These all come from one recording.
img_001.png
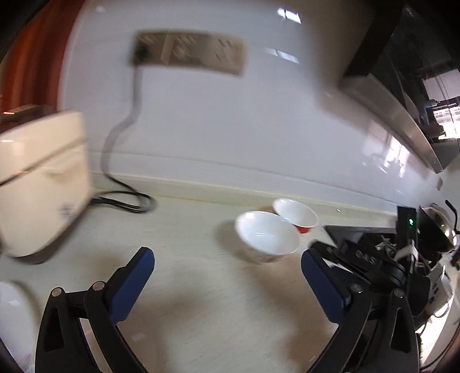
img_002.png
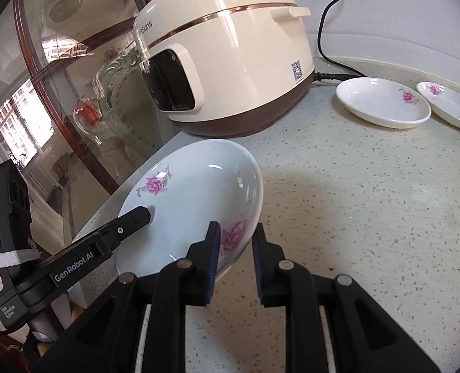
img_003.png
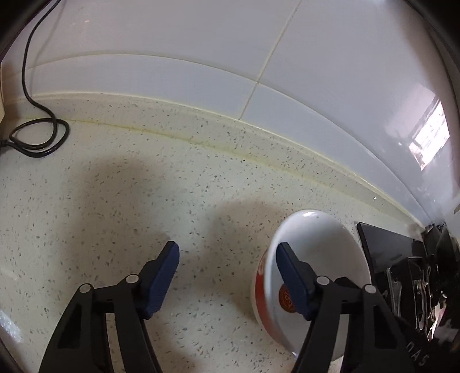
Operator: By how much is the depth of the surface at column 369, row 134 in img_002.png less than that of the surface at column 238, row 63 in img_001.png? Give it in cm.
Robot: 10.7 cm.
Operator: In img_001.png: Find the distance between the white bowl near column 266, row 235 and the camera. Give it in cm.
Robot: About 30.9 cm.
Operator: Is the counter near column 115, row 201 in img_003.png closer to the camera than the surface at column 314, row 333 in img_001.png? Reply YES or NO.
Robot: YES.
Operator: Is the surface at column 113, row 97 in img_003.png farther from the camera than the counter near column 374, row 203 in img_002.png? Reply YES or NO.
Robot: YES.
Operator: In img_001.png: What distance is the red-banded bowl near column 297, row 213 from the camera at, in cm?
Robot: About 37.6 cm.
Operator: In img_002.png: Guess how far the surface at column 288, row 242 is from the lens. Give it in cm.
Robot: About 11.5 cm.
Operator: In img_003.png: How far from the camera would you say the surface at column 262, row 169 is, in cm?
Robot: About 20.5 cm.
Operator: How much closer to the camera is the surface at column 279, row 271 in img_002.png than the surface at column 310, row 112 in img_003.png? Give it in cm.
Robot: 10.2 cm.
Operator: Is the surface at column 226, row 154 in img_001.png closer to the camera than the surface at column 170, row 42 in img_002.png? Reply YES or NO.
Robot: NO.
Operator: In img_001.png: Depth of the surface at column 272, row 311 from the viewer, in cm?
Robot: About 19.4 cm.
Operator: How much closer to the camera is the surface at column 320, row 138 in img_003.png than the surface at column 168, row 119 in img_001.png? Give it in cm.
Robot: 11.1 cm.
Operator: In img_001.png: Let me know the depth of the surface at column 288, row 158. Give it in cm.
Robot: About 37.1 cm.
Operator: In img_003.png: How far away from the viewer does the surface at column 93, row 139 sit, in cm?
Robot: About 15.0 cm.
